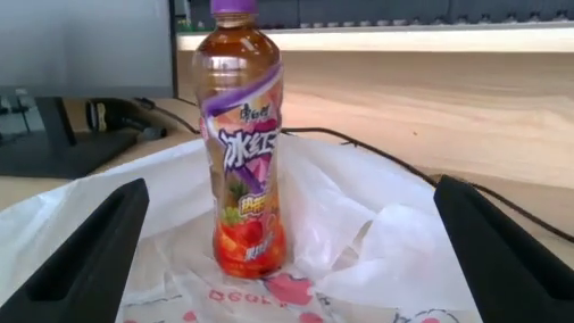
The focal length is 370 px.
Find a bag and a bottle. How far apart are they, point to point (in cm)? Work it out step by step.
Bag: pixel (360, 283), depth ≈ 28.0 cm
Bottle: pixel (241, 148), depth ≈ 26.2 cm
Offset in the image plane ≈ 13.3 cm
Depth offset = 28.0 - 26.2 = 1.8 cm
Total distance = √(offset in the image plane² + depth offset²) = √(13.3² + 1.8²) = 13.4 cm
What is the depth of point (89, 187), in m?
0.29
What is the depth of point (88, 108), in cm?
69.9
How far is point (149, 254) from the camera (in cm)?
34.8
